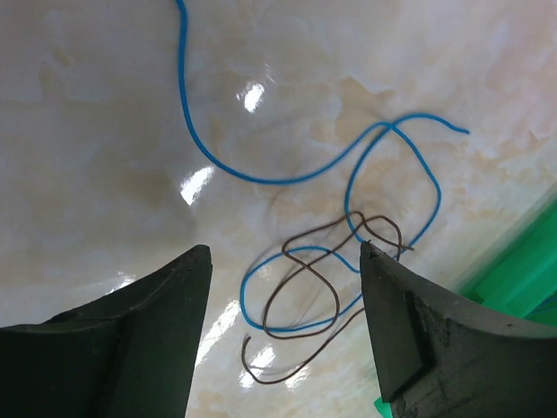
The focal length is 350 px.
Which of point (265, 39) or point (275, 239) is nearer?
point (265, 39)

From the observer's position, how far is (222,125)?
0.13 meters

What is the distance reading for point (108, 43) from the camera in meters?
0.10

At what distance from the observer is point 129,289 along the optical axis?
0.314 feet

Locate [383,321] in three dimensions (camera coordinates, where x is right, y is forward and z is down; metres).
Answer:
(0.034, 0.113, 0.036)

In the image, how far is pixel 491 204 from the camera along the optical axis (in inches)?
9.70

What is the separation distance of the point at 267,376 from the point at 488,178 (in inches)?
7.93

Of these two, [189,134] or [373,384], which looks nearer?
[189,134]

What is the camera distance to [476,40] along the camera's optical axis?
0.16 metres

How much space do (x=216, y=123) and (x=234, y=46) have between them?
2.8 centimetres

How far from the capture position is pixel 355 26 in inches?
5.23

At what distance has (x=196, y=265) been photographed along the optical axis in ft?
0.41

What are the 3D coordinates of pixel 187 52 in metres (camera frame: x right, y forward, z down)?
(-0.030, 0.114, -0.051)

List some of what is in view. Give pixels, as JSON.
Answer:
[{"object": "blue wire", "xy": [259, 180]}, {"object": "dark brown wire", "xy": [268, 309]}]

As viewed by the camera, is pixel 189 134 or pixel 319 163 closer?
pixel 189 134

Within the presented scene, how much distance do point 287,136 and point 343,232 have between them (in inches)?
2.86

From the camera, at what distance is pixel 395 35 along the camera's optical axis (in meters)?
0.14

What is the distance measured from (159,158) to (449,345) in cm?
10.9
